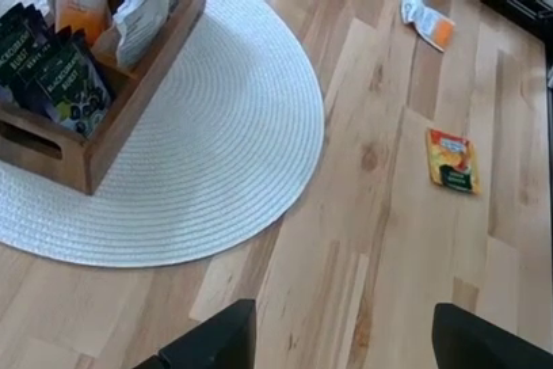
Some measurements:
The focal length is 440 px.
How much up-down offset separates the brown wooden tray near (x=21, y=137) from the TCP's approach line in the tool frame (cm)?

Roughly 2.6 cm up.

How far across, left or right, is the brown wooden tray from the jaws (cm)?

20.4 cm to the left or so.

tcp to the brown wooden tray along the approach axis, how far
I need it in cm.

About 19.6 cm.

